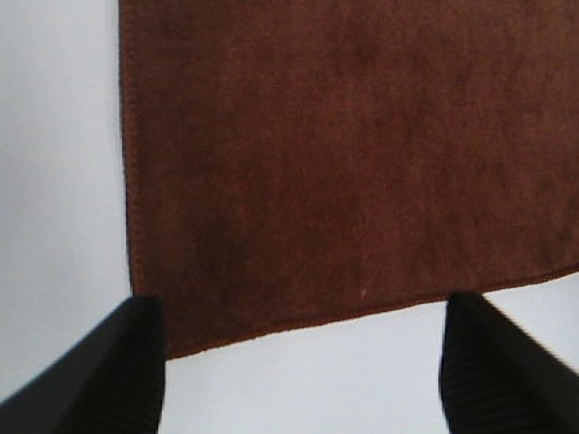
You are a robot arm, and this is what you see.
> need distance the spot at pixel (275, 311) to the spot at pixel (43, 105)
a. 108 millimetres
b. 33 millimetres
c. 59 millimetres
a
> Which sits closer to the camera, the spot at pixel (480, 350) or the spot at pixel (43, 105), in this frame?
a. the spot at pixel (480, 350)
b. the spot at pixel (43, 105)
a
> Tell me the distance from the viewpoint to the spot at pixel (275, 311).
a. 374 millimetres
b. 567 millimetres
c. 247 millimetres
c
